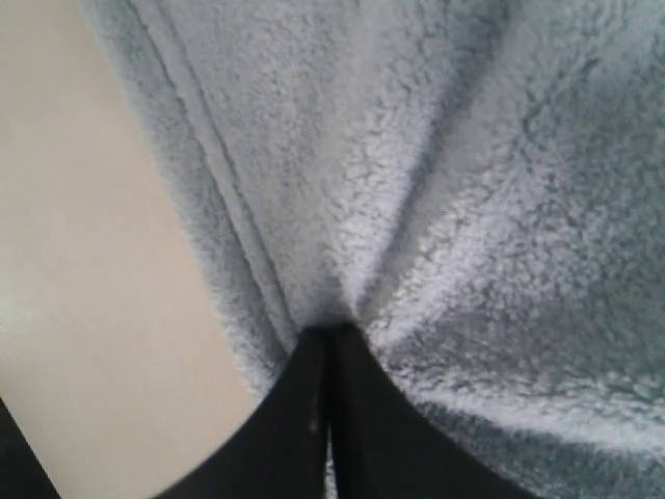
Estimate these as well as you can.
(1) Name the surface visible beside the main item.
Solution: A plain, pale beige surface
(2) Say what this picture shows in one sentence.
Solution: A close-up of a soft, grey, towel-like fabric bunched up at the tips of a dark gripper.
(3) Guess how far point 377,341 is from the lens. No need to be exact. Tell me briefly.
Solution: About 11cm.
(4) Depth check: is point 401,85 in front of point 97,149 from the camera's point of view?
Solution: yes
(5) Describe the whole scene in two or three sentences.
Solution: A fuzzy, bluish-grey cloth with a stitched edge fills most of the view, with folds gathering near the tips of a dark gripper at the bottom. A plain, pale beige surface shows on the left, and there is a dark area in the lower-left corner.
